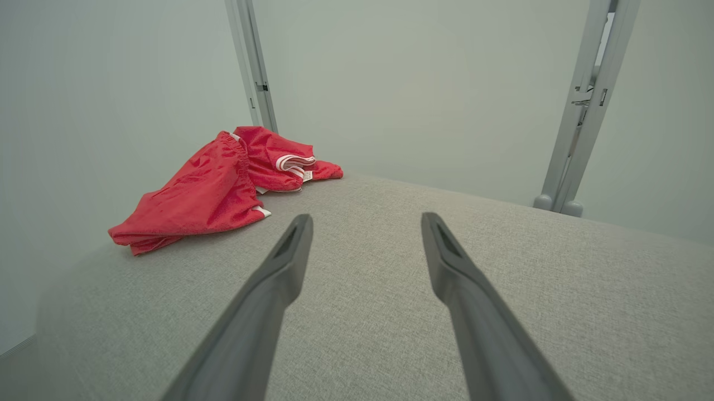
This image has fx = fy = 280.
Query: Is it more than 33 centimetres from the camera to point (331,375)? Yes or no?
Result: No.
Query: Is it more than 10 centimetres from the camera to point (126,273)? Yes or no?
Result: Yes.
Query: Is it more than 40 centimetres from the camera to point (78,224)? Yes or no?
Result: Yes.
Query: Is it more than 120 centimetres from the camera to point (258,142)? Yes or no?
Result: No.
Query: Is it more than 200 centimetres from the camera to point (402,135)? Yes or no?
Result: No.
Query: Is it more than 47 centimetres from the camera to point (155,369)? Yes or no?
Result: No.
